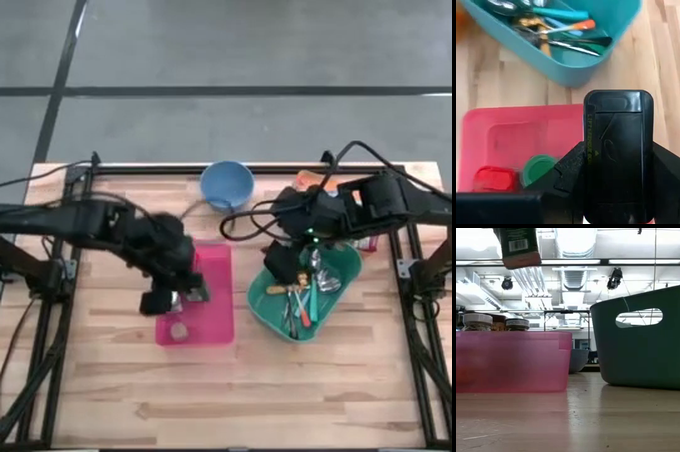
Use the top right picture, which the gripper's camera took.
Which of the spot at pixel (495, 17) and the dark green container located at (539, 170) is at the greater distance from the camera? Looks like the spot at pixel (495, 17).
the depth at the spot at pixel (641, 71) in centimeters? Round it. About 40 centimeters.
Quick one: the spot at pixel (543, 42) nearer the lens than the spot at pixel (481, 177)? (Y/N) N
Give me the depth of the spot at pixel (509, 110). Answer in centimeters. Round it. Estimated at 31 centimeters.
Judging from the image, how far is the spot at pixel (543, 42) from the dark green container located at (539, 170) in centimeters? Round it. Roughly 24 centimeters.
